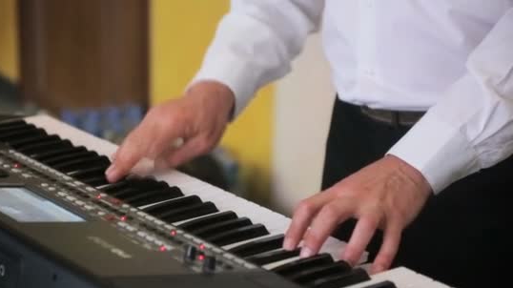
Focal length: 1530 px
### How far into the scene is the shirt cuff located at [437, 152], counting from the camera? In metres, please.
about 1.7 m

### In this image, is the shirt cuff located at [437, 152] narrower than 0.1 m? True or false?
true

